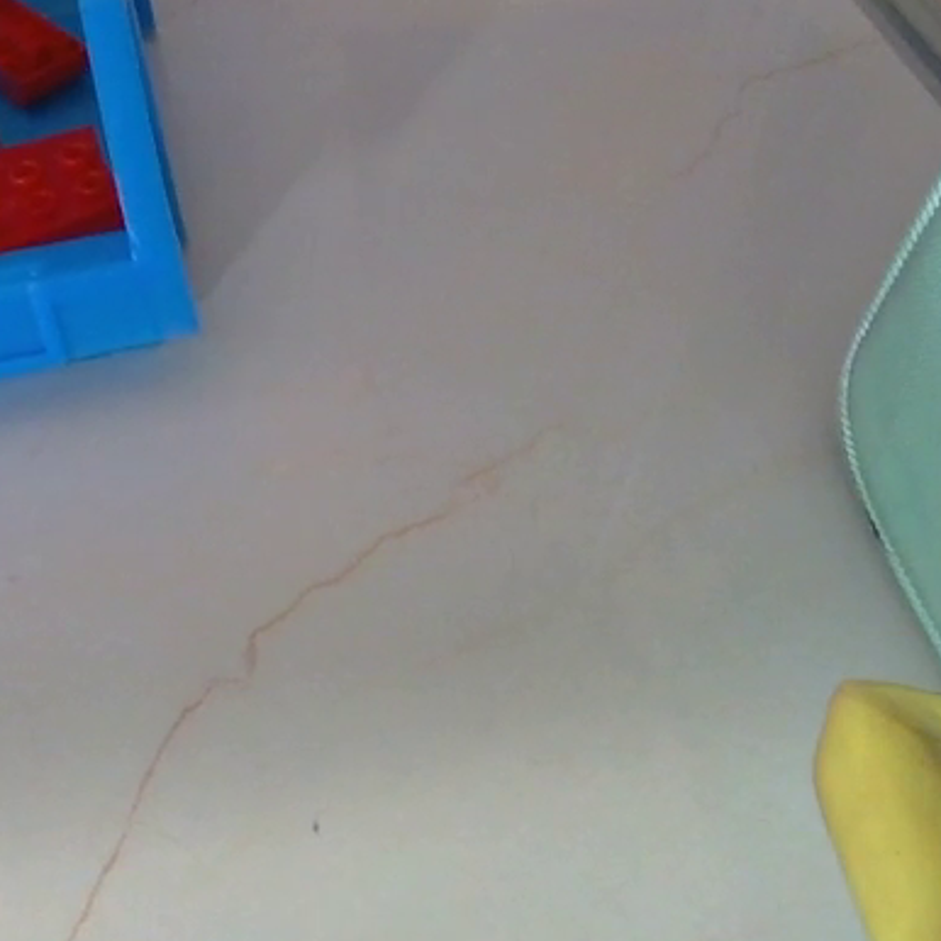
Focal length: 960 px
The hand-frame displacement from the fingertips to the red lego at (10, 47) is 5.3 inches to the left, 0.8 inches up and 13.0 inches forward.
